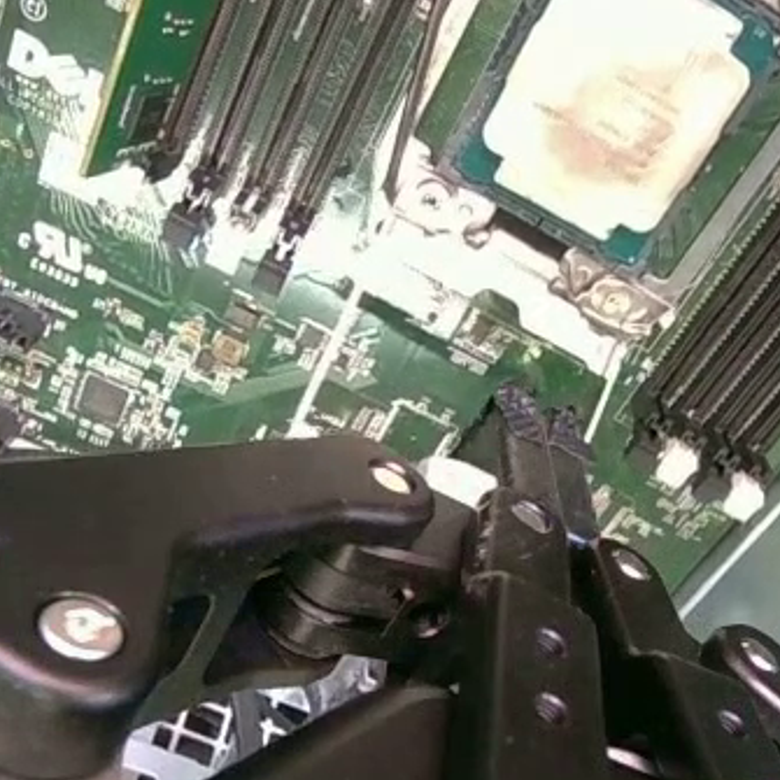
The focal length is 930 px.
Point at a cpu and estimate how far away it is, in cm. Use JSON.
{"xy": [613, 94], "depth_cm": 18.2}
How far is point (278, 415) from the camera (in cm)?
23.5
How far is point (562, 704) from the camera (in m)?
0.084
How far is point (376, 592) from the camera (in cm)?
11.0
